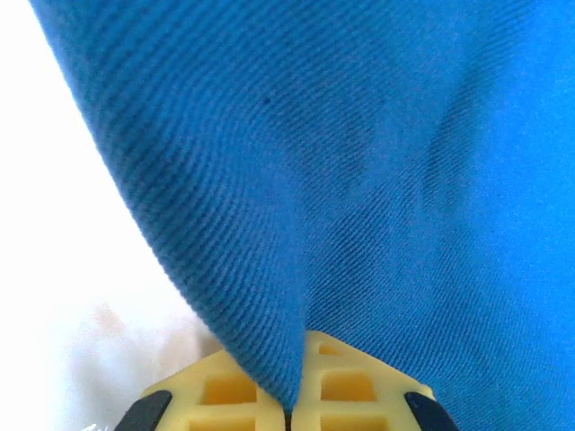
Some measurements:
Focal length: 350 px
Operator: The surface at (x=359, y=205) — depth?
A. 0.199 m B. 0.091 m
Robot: B
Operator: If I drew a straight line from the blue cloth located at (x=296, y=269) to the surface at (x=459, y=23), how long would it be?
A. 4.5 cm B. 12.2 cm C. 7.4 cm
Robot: C
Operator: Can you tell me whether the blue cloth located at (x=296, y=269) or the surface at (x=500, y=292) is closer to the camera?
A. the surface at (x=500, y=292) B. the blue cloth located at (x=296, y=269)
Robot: B
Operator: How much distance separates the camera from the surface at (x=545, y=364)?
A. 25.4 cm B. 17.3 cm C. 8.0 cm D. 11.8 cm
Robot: D
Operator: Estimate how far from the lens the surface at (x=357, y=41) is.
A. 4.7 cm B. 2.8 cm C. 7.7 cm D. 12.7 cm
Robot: C
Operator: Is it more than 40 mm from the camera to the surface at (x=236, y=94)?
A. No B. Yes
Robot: B
